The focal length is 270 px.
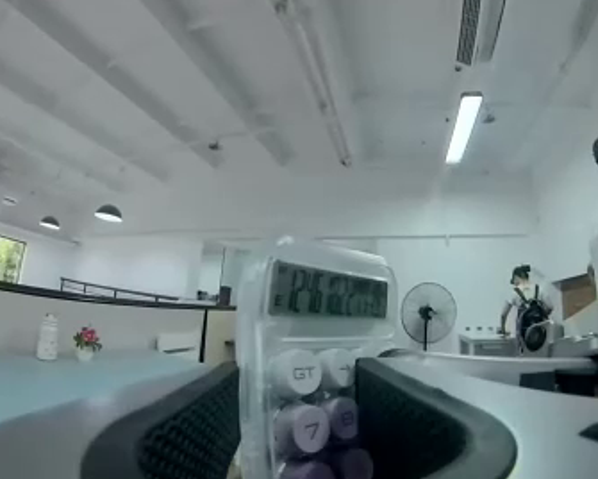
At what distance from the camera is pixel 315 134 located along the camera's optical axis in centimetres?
395.1

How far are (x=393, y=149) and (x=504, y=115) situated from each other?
1.718 m

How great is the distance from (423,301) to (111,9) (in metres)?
5.036

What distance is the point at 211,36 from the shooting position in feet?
7.770

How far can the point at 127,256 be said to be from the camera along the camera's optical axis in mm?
5462

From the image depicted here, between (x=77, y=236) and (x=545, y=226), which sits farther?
(x=77, y=236)

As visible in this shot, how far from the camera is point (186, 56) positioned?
238.5 centimetres

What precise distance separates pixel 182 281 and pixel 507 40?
593.3 cm

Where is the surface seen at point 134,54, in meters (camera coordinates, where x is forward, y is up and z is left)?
(2.548, 2.230, 1.990)

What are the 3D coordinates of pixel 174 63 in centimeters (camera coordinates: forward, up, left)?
(273.8, 214.2, 152.5)

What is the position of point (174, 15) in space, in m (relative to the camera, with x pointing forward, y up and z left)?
(2.031, 2.212, 1.236)

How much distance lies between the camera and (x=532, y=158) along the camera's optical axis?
318.3cm

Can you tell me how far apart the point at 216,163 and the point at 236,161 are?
1.316 feet

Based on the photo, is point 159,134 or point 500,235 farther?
point 159,134

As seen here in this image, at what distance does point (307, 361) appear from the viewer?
0.303 feet

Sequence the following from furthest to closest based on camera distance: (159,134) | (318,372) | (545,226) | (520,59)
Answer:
(159,134) > (545,226) > (520,59) > (318,372)

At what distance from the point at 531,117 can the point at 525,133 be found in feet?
1.128

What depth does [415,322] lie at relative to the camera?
3.339m

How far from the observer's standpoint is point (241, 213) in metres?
4.942

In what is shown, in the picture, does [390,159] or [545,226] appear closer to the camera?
[545,226]

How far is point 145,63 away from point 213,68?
930mm

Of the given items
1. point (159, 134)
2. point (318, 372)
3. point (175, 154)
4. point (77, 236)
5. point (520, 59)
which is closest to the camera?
point (318, 372)

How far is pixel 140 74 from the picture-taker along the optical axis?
2889 mm
